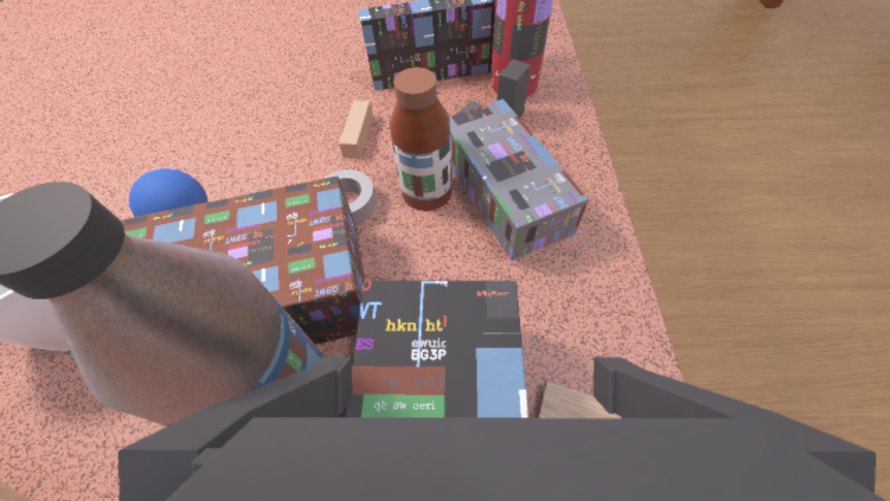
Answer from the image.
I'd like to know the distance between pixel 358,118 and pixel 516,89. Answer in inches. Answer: ~6.3 inches
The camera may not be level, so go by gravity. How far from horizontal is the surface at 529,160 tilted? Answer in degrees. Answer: ~0 degrees
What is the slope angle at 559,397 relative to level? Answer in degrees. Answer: ~0 degrees
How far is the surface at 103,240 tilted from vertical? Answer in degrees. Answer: ~0 degrees
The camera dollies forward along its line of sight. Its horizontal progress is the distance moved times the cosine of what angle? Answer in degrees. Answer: ~57 degrees
